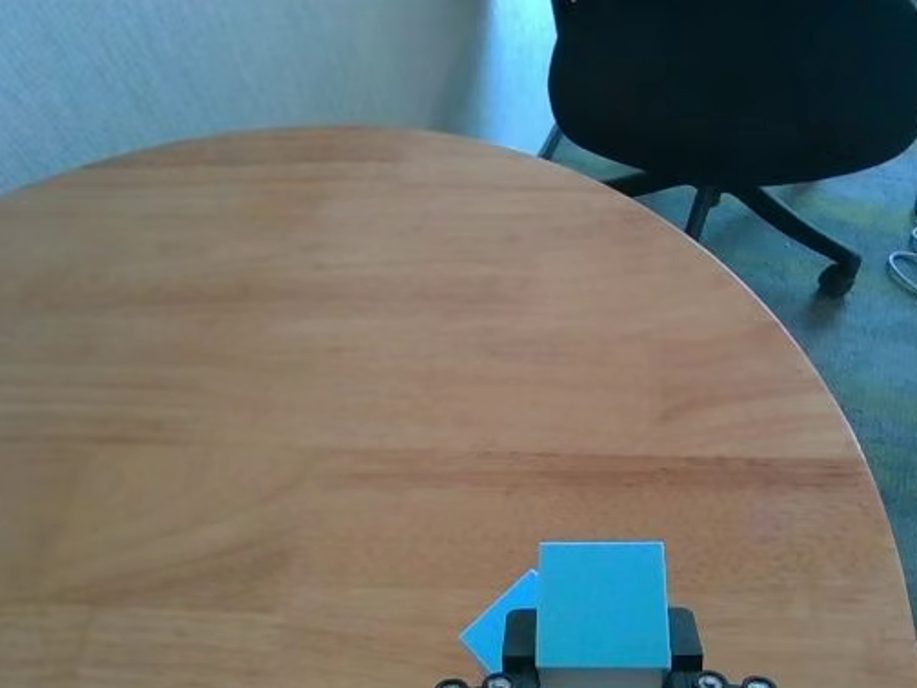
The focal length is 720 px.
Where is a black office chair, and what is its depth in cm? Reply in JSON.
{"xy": [745, 75], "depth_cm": 97.6}
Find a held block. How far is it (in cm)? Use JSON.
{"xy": [603, 608], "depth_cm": 16.5}
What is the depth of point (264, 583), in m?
0.28
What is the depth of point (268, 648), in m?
0.27
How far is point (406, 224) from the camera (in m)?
0.39
